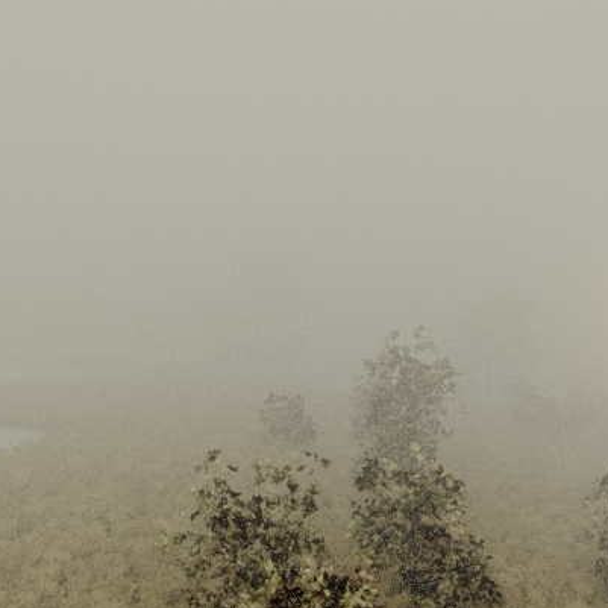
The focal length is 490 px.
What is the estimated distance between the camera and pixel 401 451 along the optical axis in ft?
61.2

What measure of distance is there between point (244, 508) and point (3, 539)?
8.06 metres

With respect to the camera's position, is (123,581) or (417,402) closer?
(123,581)

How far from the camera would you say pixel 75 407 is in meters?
33.6

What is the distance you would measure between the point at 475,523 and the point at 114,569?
1207 cm

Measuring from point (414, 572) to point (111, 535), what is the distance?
8.78 meters

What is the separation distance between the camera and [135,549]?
13158 mm

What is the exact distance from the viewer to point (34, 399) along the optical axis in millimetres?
34151

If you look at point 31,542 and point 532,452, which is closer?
point 31,542

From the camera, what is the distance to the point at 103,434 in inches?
1001

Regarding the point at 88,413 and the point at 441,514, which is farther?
the point at 88,413

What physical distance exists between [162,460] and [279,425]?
759 cm

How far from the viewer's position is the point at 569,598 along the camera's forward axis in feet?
38.7

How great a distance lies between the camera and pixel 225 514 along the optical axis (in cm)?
827

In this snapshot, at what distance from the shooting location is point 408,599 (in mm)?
12032

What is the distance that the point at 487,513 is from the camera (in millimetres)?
17439

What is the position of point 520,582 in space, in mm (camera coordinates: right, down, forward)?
(5948, 7623, 12511)

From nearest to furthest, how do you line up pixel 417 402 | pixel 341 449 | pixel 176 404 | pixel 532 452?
pixel 417 402 → pixel 341 449 → pixel 532 452 → pixel 176 404

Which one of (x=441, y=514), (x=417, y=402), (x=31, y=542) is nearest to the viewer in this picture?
(x=441, y=514)
